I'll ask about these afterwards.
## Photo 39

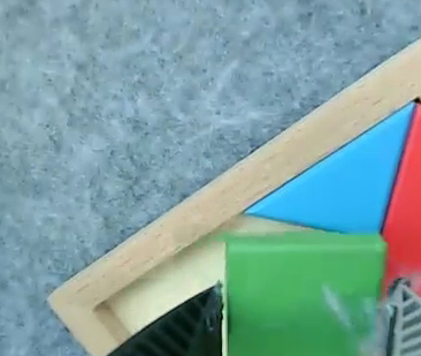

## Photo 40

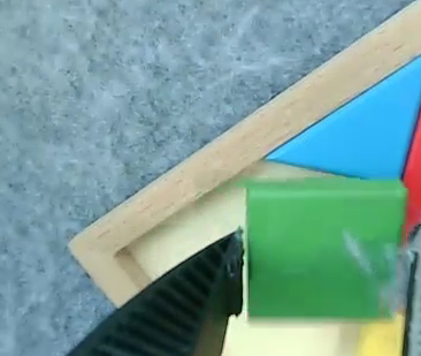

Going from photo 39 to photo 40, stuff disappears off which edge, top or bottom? top
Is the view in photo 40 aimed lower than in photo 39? yes
